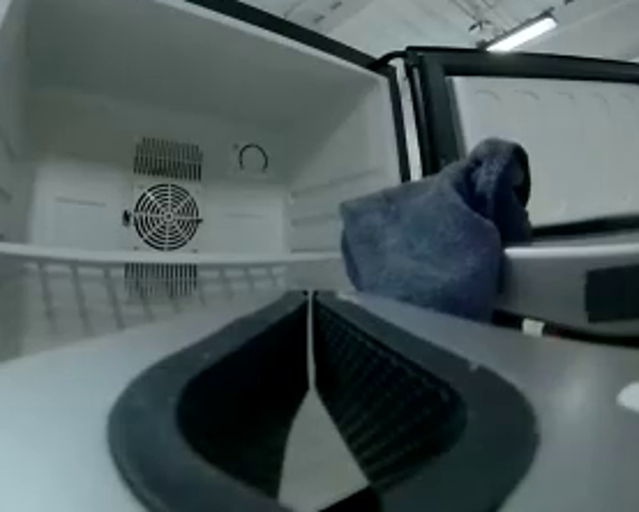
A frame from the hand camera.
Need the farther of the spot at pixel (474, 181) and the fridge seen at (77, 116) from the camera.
the fridge seen at (77, 116)
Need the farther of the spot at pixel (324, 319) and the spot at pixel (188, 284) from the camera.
the spot at pixel (188, 284)
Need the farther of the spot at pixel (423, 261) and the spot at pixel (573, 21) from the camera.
the spot at pixel (573, 21)
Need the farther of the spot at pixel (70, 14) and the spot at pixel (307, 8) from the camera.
the spot at pixel (307, 8)
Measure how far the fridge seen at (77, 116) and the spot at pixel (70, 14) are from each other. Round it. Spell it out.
sixteen centimetres
